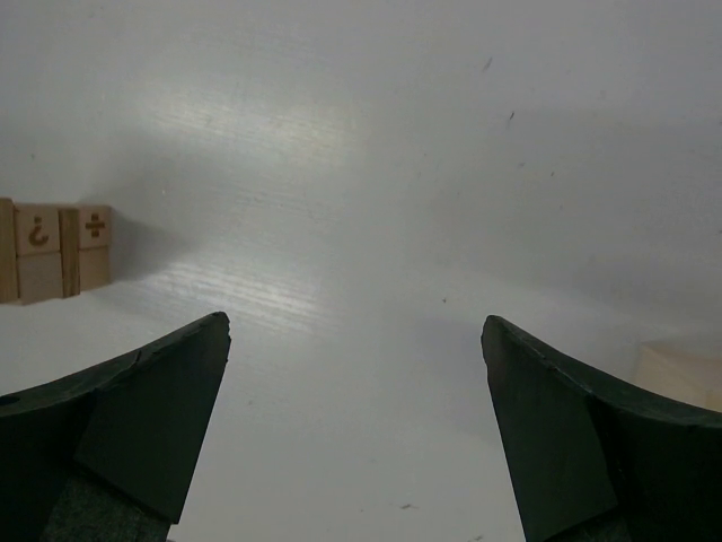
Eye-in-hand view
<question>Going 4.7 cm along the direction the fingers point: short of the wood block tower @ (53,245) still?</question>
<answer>Yes.</answer>
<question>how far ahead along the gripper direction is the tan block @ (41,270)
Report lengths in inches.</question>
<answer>4 in.</answer>
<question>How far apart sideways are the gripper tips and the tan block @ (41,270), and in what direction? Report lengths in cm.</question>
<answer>Left: 20 cm.</answer>
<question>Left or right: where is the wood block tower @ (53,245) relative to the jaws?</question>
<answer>Left.</answer>
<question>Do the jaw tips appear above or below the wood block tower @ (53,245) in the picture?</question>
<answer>Below.</answer>
